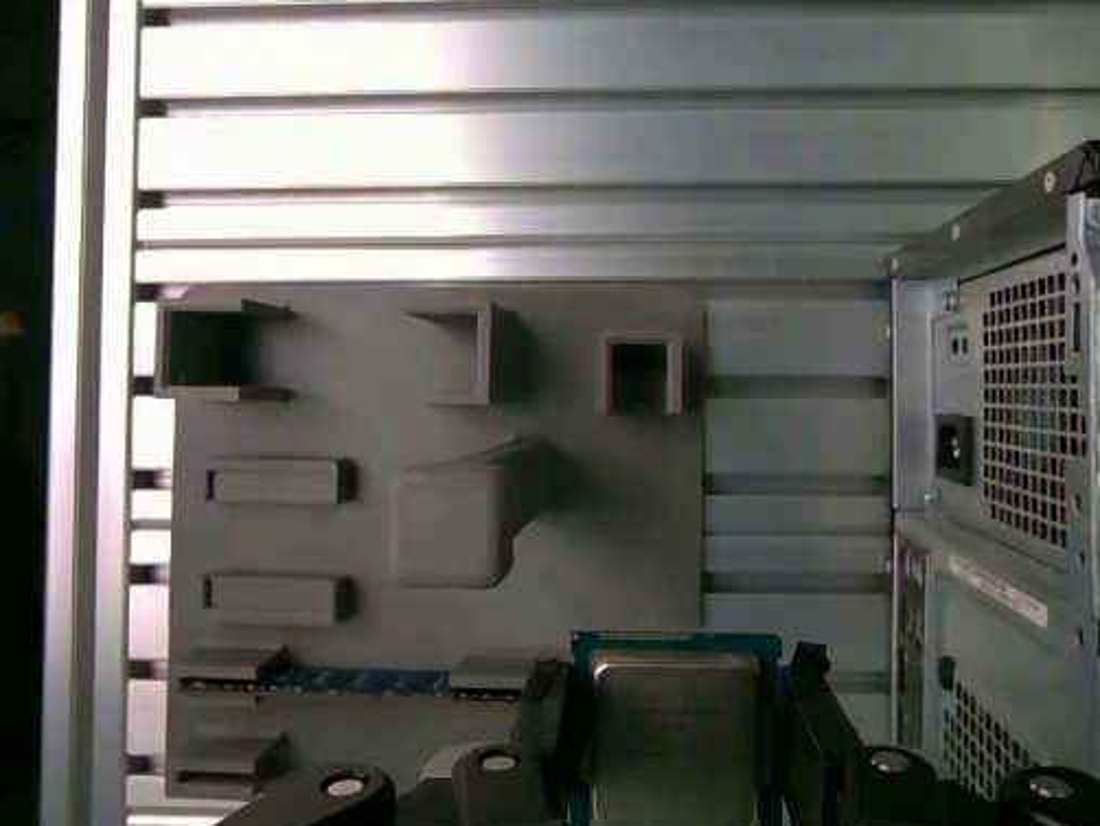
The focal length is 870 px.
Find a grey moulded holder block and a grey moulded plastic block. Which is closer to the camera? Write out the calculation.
Grey moulded holder block: pixel (638, 362), depth ~ 33.7 cm
Grey moulded plastic block: pixel (463, 509), depth ~ 21.3 cm
Compare the depths: 21.3 < 33.7
Closer to the camera: grey moulded plastic block
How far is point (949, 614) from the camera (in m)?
0.276
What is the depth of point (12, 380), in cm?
124.7
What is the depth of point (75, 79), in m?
0.373
